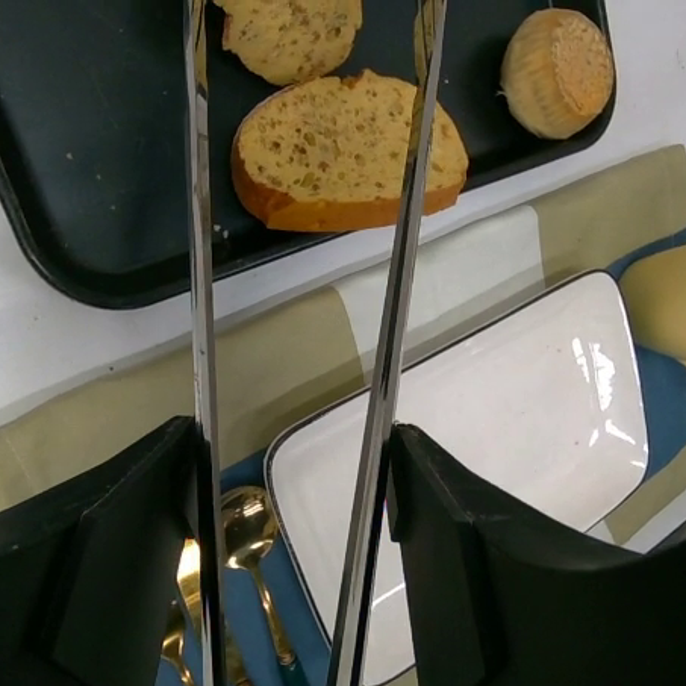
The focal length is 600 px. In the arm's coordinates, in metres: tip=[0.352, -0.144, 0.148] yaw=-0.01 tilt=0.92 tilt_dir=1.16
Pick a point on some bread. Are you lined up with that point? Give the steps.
Bread: pixel (289, 41)
Spot straight below the gripper: (171, 389)
Gap right in the picture: about 0.047 m
Gap up in the picture: about 0.151 m
Picture right, in the arm's axes = (cos(yaw), sin(yaw)) = (cos(-0.01), sin(-0.01)) = (1.000, -0.010)
Picture up, in the arm's axes = (-sin(yaw), cos(yaw)) = (0.010, 1.000)
Move = gap right * picture right + gap up * picture up = 0.047 * (1.000, -0.010) + 0.151 * (0.010, 1.000) = (0.049, 0.151) m
Goal = tip + move = (0.352, -0.144) + (0.049, 0.151) = (0.401, 0.007) m
Distance to move = sqrt(0.049^2 + 0.151^2) = 0.159 m
Lined up (within 0.02 m)? 0.159 >= 0.02, so no
